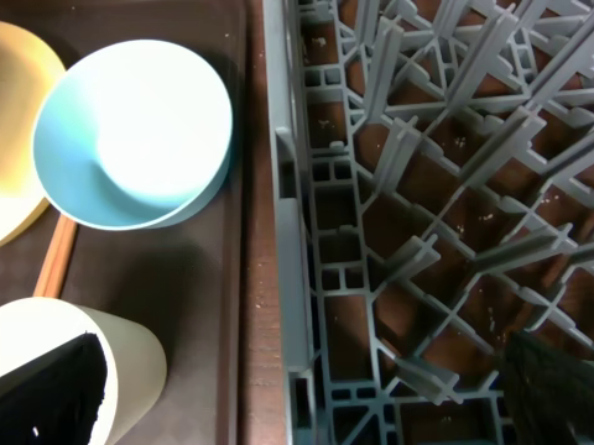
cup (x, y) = (11,335)
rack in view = yes
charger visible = no
